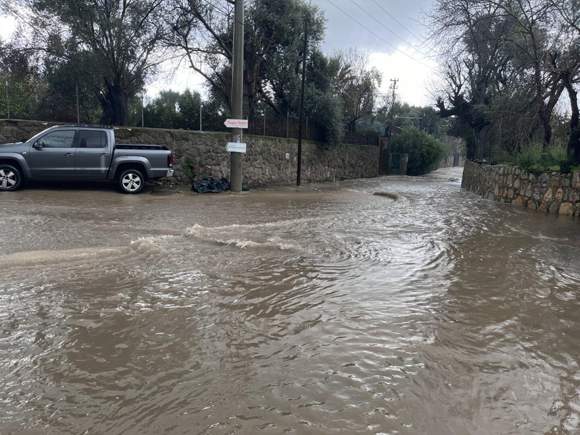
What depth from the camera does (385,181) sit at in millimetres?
26641

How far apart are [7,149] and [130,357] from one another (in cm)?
1010

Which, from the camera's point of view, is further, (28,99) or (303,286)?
(28,99)

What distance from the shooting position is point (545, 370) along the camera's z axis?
305cm

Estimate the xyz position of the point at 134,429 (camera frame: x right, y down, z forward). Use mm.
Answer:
(-828, 1127, 2258)

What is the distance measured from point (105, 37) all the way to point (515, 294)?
15700 millimetres

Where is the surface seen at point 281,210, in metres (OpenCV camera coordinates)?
(-0.21, -0.18, 10.80)

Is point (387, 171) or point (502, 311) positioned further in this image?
point (387, 171)

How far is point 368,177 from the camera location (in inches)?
1256

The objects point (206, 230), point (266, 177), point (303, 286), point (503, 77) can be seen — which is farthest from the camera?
point (503, 77)

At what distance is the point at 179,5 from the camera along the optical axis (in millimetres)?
18359

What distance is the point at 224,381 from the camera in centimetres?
271

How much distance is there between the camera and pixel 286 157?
2098 centimetres

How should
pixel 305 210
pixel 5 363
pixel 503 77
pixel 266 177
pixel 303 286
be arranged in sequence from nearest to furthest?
pixel 5 363 < pixel 303 286 < pixel 305 210 < pixel 266 177 < pixel 503 77

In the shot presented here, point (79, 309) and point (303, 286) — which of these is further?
point (303, 286)

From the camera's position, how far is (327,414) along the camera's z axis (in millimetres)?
2430

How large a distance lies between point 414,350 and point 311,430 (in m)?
1.27

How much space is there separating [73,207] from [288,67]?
15826 millimetres

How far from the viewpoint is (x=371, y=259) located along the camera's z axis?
5945 millimetres

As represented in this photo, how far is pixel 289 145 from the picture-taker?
2134 centimetres

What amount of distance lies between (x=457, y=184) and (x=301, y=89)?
12.8 meters

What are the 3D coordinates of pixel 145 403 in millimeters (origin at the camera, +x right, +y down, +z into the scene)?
(-840, 1087, 2475)

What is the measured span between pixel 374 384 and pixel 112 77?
16478 mm
